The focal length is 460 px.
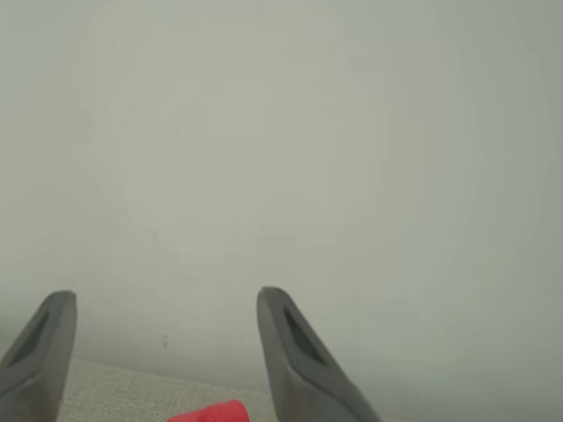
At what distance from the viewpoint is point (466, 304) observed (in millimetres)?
409

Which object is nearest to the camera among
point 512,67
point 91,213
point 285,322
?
point 285,322

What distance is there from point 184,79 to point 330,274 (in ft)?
0.65

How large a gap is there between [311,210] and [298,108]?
79mm

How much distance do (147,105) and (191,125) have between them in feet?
0.12

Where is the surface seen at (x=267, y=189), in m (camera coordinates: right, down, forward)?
(-0.012, -0.017, 0.384)

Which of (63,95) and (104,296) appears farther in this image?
(104,296)

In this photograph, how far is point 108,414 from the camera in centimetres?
26.4

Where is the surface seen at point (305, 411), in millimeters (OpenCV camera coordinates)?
(5, 35, 78)

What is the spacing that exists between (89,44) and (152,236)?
162 mm

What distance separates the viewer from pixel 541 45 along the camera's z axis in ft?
1.10

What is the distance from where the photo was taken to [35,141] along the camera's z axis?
381 millimetres

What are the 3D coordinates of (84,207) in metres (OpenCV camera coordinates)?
(-0.178, -0.006, 0.403)

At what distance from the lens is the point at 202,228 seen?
40.2cm

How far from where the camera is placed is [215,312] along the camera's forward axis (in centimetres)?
43.5

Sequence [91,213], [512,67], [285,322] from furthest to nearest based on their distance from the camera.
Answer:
[91,213] > [512,67] > [285,322]

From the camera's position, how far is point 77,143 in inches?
14.93

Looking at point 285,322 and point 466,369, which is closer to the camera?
point 285,322

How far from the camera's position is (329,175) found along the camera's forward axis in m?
0.38

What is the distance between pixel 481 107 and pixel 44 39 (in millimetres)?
317

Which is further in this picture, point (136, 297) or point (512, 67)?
point (136, 297)

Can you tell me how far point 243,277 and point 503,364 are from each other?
23.8cm

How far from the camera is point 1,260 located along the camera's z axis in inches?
17.00
